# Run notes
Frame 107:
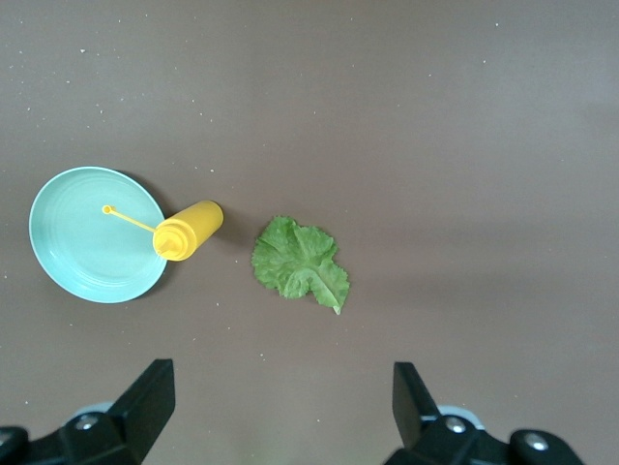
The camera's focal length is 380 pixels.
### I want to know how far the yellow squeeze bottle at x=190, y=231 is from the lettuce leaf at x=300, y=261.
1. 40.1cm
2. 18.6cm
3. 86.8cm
2

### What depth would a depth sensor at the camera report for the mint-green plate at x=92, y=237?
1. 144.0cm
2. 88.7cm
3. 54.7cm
3

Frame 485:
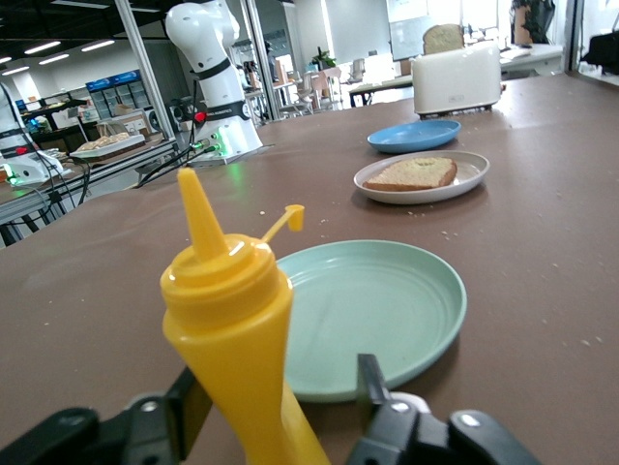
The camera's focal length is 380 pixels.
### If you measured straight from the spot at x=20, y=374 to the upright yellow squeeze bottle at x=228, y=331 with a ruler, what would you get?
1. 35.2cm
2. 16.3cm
1

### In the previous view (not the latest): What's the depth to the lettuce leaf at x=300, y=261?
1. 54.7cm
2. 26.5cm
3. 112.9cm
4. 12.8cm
1

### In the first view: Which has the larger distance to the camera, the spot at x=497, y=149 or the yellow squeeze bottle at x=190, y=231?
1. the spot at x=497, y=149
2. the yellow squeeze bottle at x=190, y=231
1

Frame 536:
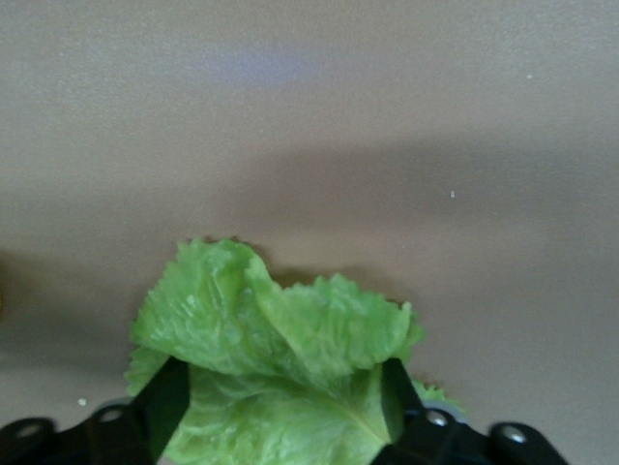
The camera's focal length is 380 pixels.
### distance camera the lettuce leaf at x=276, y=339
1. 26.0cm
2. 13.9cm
2

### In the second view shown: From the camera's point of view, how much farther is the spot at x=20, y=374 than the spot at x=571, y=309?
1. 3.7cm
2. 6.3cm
2

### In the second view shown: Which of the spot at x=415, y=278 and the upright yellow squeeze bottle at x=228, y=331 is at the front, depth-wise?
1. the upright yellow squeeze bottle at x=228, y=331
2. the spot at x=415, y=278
1

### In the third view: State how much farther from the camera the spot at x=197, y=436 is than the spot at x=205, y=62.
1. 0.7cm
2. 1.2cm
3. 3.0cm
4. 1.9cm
3

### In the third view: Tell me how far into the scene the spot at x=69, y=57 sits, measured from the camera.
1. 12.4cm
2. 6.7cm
1

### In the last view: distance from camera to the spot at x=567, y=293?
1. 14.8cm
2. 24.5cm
1

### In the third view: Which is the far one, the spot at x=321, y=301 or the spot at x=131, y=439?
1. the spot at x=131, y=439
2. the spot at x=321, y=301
2

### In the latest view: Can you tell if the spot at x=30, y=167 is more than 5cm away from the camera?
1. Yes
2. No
1

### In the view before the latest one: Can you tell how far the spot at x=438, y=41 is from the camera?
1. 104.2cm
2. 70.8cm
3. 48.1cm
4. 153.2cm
1

